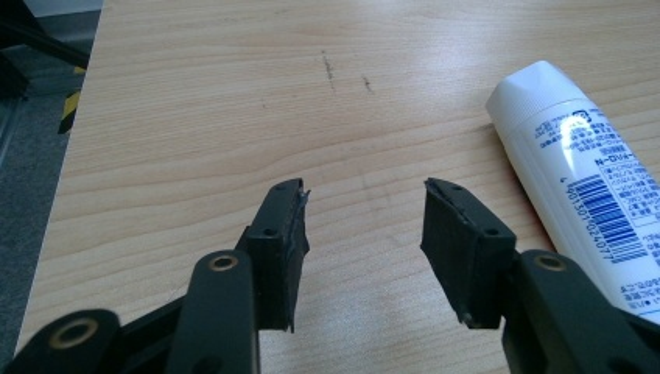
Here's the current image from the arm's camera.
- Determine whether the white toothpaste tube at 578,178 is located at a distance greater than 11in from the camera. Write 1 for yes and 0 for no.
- 0
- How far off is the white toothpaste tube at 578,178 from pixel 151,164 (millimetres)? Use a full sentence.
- As the crow flies, pixel 151,164 to the white toothpaste tube at 578,178 is 193mm.
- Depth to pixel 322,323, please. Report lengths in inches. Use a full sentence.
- The camera sees pixel 322,323 at a depth of 5.1in.
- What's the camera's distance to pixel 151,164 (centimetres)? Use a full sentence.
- From the lens, pixel 151,164 is about 17.3cm away.
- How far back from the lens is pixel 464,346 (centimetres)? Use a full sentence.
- In this image, the depth of pixel 464,346 is roughly 12.4cm.
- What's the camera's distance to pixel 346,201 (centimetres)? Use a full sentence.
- In this image, the depth of pixel 346,201 is roughly 15.9cm.
